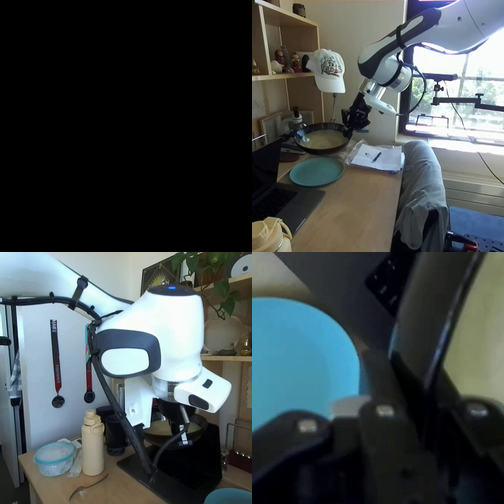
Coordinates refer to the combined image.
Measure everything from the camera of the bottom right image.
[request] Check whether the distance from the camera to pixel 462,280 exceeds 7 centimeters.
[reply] yes
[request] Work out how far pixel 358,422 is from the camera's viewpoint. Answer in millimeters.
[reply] 125 millimeters
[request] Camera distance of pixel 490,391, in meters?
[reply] 0.240 meters
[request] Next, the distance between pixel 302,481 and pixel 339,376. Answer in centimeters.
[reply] 42.3 centimeters
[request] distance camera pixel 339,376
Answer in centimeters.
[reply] 54.2 centimeters
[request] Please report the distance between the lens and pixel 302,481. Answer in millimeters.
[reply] 121 millimeters
